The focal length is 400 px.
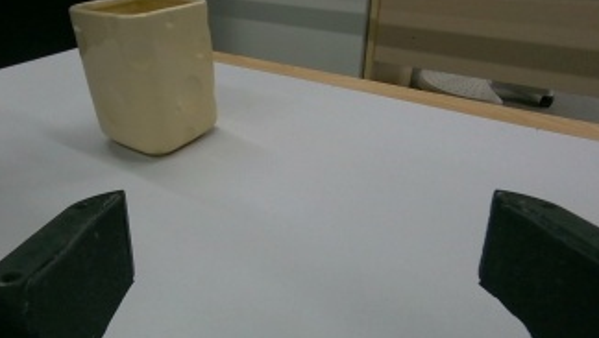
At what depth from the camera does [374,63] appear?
1536 millimetres

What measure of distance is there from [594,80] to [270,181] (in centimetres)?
129.9

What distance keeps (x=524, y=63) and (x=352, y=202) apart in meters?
1.258

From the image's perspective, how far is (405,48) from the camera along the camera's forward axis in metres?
1.449

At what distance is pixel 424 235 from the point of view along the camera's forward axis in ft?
0.797

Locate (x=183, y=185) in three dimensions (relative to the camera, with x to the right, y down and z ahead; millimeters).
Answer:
(-83, 12, 282)

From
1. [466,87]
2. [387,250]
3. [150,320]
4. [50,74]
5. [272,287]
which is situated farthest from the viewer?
[466,87]

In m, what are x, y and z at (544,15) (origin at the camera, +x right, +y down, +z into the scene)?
(0.694, -0.435, 1.204)

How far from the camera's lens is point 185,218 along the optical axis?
0.824 feet

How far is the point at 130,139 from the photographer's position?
0.311m

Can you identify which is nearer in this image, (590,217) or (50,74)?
(590,217)

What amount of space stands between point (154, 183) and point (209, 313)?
0.128m

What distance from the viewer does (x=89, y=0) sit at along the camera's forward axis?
1.143 meters

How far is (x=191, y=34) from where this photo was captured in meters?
0.294

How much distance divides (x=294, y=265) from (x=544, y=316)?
149mm

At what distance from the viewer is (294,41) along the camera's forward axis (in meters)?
1.611

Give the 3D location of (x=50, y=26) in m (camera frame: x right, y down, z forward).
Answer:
(-0.689, -0.395, 1.073)

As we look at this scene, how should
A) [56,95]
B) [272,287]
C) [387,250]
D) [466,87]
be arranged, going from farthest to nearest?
[466,87] → [56,95] → [387,250] → [272,287]

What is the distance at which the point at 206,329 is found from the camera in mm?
181

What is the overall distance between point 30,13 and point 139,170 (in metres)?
1.019

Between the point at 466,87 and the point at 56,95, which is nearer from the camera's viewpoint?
the point at 56,95

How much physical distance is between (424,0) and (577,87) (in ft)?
1.730
